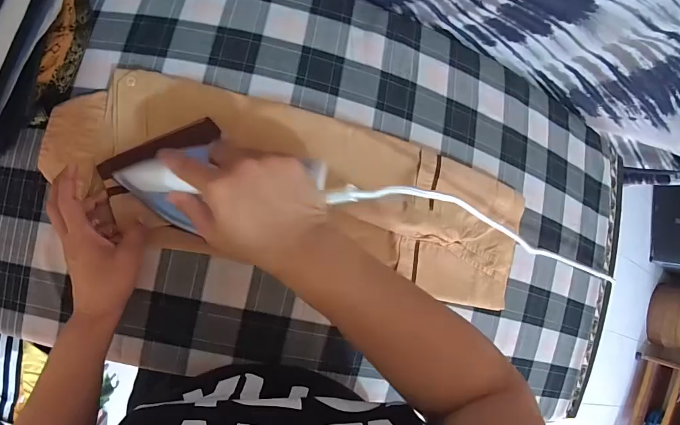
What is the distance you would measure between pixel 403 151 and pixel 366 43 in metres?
0.15

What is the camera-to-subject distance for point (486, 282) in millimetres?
530

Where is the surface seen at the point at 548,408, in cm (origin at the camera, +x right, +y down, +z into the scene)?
(38.3, 30.5, 59.3)

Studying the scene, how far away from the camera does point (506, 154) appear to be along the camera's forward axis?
0.57m

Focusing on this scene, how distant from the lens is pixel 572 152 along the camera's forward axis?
632mm

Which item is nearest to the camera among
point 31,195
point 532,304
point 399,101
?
point 31,195

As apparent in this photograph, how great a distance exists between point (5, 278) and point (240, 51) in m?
0.38

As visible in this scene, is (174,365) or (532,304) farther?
(532,304)

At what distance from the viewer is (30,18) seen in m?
0.25

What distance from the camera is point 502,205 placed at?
0.54 m

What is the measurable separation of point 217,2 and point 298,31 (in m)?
0.10

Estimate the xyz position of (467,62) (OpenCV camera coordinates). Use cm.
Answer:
(19.5, -22.2, 56.2)

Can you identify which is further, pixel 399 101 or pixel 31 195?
pixel 399 101

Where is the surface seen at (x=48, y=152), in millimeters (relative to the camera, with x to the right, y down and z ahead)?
(-300, -78, 357)

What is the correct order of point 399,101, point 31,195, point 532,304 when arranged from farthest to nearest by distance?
point 532,304
point 399,101
point 31,195

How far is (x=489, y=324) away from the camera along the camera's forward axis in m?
0.54

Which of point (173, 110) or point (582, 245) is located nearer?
point (173, 110)

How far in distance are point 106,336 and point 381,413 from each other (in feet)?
0.81

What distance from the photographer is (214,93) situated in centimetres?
42.8

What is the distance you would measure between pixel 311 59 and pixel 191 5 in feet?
0.52

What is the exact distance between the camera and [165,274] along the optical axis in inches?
15.93

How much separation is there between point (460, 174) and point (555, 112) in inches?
10.84

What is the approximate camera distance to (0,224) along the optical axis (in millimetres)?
344
